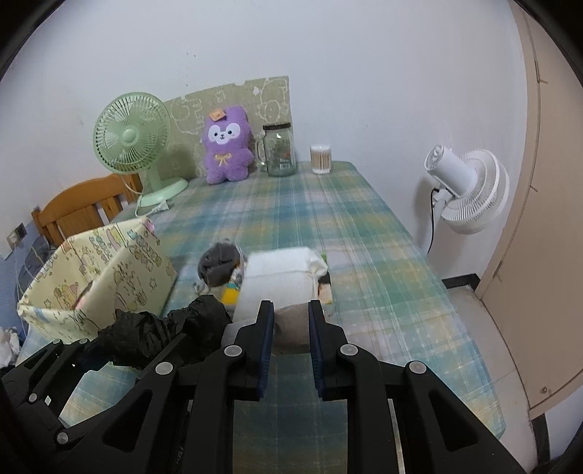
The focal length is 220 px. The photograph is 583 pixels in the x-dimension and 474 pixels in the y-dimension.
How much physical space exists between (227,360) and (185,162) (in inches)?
28.82

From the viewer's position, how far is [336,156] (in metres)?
0.65

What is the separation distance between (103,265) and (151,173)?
0.40 meters

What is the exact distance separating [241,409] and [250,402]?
1.0 cm

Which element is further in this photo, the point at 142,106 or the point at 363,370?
the point at 142,106

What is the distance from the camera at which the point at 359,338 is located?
19.5 cm

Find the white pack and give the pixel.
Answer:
(278, 282)

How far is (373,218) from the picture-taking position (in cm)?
36.4

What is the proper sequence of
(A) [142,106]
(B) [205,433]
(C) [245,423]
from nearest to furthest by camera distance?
(B) [205,433]
(C) [245,423]
(A) [142,106]

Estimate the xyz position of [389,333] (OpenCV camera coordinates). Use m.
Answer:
(0.098, 0.081, 0.194)

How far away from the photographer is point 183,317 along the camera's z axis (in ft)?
0.46

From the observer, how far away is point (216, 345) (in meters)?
0.15

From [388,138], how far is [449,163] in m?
0.22

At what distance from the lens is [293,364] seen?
0.597 feet

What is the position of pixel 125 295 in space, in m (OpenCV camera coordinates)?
(-0.159, 0.043, 0.172)

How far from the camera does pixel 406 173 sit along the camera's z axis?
0.67 meters

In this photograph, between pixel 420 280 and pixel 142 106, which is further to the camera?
pixel 142 106

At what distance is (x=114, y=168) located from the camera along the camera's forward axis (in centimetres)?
41.9
